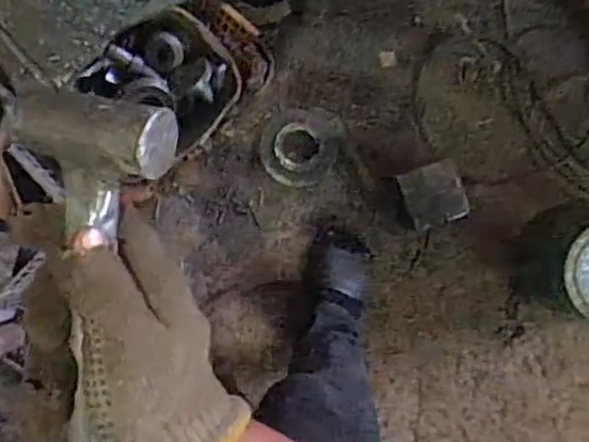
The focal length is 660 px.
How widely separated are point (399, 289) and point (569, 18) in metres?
0.54

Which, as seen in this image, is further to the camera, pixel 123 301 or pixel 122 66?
pixel 122 66

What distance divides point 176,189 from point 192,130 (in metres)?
0.18

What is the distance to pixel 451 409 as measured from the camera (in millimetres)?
1216

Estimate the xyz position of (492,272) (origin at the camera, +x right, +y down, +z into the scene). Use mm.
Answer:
(339, 88, 1182)

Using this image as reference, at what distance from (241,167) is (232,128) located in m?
0.07

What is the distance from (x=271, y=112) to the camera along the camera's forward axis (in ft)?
3.86

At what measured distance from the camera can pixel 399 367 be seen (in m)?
1.22

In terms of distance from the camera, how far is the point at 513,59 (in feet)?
3.88

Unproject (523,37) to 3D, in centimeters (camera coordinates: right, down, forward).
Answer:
(39.4, -31.8, 117.1)

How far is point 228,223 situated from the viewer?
3.953 feet

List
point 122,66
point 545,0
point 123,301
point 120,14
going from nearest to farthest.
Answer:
point 123,301 < point 120,14 < point 122,66 < point 545,0

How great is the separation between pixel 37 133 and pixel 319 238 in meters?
0.93

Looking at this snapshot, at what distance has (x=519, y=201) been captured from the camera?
116.2 cm

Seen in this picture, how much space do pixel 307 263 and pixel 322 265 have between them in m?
0.03

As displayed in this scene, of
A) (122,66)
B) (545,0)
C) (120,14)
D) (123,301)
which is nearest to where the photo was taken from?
(123,301)

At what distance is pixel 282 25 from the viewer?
1146mm

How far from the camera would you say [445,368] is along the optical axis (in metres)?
1.22

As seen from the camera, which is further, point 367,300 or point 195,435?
point 367,300

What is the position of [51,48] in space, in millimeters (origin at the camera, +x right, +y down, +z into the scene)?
(-120, -85, 314)

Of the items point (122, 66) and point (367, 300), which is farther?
point (367, 300)

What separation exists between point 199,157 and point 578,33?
0.68 m

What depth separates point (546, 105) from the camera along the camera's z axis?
1.18 m
